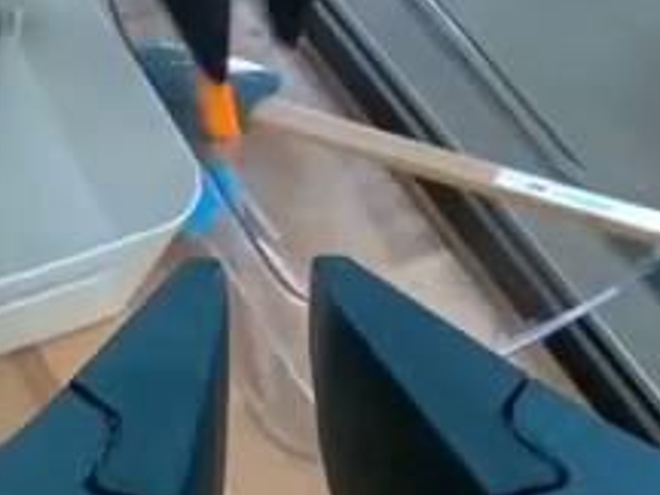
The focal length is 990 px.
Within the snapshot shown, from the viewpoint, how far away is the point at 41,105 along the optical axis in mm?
470

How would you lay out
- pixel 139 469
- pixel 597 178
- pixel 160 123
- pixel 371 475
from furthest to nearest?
1. pixel 597 178
2. pixel 160 123
3. pixel 371 475
4. pixel 139 469

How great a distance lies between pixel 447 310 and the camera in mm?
498

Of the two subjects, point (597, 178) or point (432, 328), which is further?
point (597, 178)

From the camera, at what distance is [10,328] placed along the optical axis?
1.228ft

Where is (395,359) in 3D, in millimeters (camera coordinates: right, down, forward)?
(5, 9, 84)

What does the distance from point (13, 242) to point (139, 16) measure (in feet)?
0.550

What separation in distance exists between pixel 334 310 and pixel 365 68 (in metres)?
0.468

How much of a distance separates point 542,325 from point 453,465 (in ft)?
1.456

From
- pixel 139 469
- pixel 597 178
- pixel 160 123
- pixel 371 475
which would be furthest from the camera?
pixel 597 178

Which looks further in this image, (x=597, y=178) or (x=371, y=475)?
(x=597, y=178)

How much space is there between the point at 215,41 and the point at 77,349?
0.459ft

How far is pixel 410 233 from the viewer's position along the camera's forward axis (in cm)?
51.7

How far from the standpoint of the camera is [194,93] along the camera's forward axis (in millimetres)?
455

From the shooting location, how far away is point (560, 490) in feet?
0.214

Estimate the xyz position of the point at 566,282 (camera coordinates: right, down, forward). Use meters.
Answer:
(0.114, 0.016, 0.514)

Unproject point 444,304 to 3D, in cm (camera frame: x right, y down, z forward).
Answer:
(5.3, 2.6, 50.0)

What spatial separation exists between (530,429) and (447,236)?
1.492 feet

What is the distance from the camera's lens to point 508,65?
2.036 metres

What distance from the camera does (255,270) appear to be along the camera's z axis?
46.9cm

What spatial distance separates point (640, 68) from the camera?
2.188 metres

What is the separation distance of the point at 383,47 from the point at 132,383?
20.26 inches
